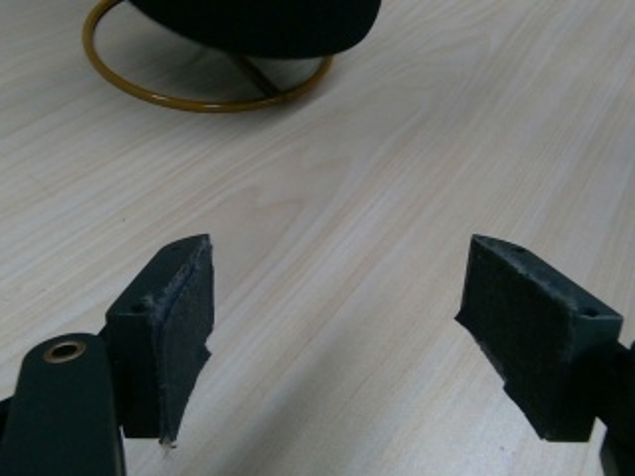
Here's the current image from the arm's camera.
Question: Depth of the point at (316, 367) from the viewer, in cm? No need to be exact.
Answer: 17 centimetres

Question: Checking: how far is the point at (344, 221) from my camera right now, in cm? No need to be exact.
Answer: 21 centimetres

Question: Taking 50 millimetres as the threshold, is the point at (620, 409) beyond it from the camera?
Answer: yes

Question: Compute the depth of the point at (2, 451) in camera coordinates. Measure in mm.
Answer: 47 millimetres

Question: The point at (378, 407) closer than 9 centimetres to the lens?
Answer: no

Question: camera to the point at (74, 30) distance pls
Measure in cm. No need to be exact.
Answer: 27 centimetres

